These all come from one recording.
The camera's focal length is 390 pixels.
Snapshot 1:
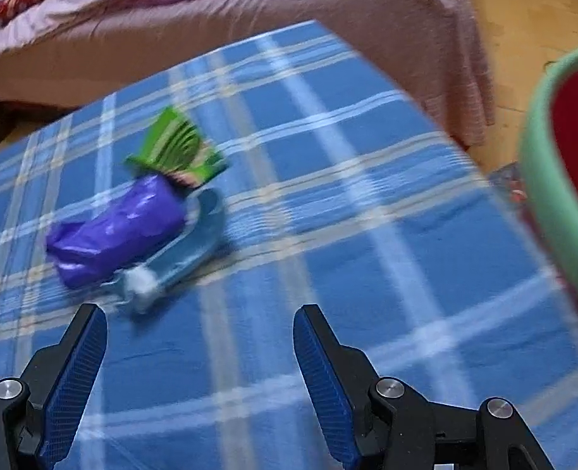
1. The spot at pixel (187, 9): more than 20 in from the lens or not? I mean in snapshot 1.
yes
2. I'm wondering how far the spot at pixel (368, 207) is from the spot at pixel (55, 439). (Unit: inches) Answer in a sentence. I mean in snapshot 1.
The real-world distance between the spot at pixel (55, 439) and the spot at pixel (368, 207) is approximately 6.6 in.
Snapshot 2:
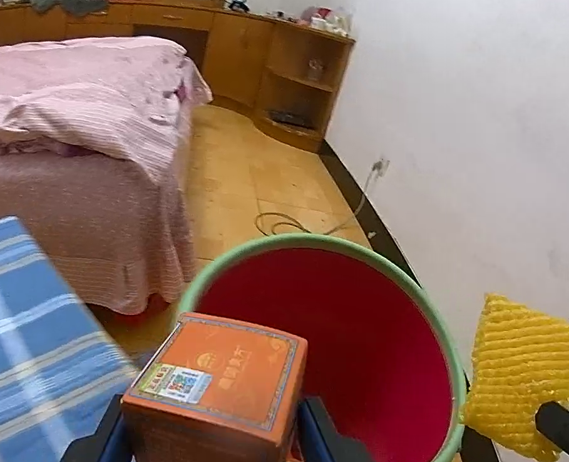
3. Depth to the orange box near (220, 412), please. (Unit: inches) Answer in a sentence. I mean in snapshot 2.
The photo places the orange box near (220, 412) at a depth of 3.4 in.
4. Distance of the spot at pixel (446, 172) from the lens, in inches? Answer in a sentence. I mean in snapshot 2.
The estimated depth of the spot at pixel (446, 172) from the camera is 50.3 in.
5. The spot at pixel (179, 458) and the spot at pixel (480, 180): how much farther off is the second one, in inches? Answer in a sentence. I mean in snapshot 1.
The depth offset of the spot at pixel (480, 180) relative to the spot at pixel (179, 458) is 2.2 in.
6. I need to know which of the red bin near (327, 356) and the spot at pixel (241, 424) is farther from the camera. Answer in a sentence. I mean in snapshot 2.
Looking at the red bin near (327, 356) and the spot at pixel (241, 424), the one further back is the red bin near (327, 356).
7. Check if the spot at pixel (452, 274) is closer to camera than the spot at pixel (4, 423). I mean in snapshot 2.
no
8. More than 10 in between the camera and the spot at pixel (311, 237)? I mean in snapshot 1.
no
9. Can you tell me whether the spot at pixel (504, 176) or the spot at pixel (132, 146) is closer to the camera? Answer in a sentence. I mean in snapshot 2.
Between the spot at pixel (504, 176) and the spot at pixel (132, 146), the lens is nearest to the spot at pixel (132, 146).
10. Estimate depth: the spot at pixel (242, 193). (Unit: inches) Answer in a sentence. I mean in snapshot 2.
The estimated depth of the spot at pixel (242, 193) from the camera is 69.3 in.
